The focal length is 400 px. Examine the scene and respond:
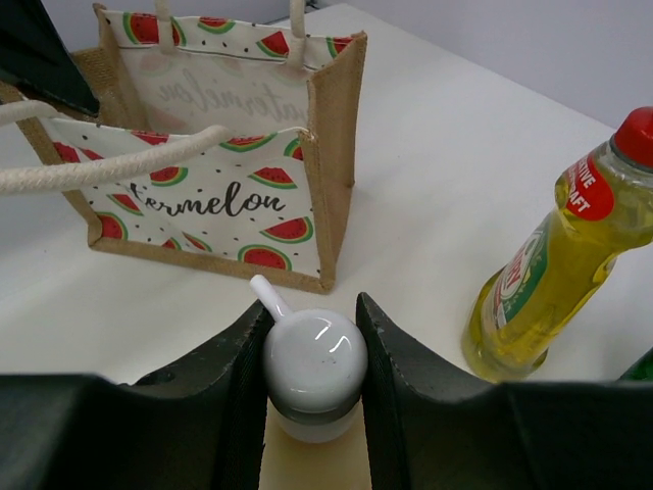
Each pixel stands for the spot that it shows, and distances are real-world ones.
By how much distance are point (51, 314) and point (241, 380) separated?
12.13 inches

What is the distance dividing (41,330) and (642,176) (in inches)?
15.50

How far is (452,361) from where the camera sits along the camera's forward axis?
300 millimetres

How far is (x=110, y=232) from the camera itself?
352mm

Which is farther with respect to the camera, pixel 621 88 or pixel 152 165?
pixel 621 88

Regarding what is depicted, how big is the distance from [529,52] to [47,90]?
1.817 feet

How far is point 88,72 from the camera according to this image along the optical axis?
0.925 feet

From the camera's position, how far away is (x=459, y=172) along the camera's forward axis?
0.437 metres

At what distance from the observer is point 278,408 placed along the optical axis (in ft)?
0.362

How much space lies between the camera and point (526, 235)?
38.2 cm

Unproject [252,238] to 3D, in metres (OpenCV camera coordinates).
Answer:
(-0.058, -0.008, 0.315)

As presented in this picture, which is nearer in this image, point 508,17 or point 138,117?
point 138,117

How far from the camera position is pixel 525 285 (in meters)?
0.226

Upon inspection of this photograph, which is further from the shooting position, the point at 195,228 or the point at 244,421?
the point at 195,228

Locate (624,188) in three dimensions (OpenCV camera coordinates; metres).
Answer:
(0.130, -0.026, 0.172)

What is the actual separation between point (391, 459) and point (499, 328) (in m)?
0.197

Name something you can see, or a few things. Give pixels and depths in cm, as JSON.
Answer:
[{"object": "pump bottle", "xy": [314, 361], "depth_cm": 10.7}]

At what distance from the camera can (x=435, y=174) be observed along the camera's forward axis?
0.435m
